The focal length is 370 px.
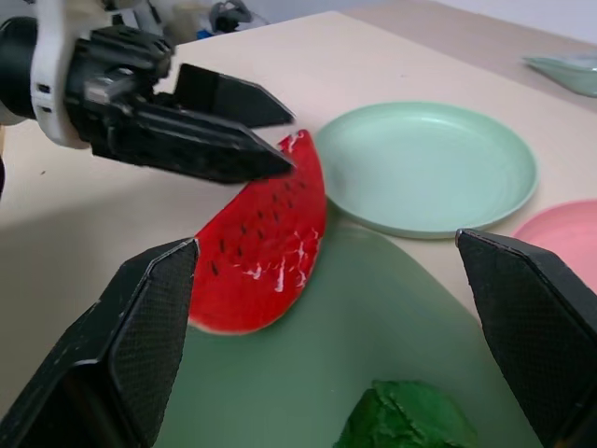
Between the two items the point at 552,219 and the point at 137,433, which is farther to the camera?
the point at 552,219

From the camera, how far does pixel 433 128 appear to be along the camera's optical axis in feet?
1.21

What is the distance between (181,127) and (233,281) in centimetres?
8.5

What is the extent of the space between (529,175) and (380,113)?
155mm

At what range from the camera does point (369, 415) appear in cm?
15.0

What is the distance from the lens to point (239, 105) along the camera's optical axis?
232mm

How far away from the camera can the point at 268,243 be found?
220mm

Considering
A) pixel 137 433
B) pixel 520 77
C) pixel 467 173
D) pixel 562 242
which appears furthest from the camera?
pixel 520 77

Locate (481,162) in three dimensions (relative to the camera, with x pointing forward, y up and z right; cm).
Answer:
(32.3, 5.4, 16.6)

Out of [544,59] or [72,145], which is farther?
[544,59]

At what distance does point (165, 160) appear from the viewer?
0.17 meters

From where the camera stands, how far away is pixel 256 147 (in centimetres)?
16.4

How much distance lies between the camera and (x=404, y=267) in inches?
9.95

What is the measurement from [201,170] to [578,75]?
46.7cm

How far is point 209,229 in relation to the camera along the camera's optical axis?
0.18 meters

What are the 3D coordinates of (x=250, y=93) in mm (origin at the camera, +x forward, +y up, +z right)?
(228, 81, -27)

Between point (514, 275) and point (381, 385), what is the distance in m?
0.10

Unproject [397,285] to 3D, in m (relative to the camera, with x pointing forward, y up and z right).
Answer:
(0.243, -0.041, 0.069)

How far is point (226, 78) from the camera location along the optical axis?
8.67 inches

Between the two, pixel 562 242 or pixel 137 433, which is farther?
pixel 562 242

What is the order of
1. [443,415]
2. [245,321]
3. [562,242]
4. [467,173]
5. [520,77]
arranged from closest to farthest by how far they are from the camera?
[443,415] → [245,321] → [562,242] → [467,173] → [520,77]

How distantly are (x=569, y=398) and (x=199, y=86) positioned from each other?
21.9cm

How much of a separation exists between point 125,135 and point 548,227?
0.27 meters
